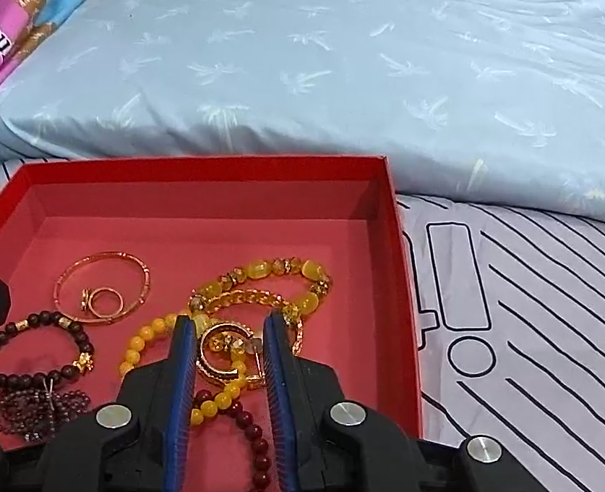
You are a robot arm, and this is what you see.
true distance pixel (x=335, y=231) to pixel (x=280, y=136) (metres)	0.077
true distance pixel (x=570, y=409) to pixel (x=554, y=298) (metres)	0.070
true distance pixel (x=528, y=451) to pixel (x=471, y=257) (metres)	0.120
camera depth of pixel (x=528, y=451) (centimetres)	17.5
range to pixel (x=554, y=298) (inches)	9.2
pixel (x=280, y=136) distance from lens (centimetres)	29.7
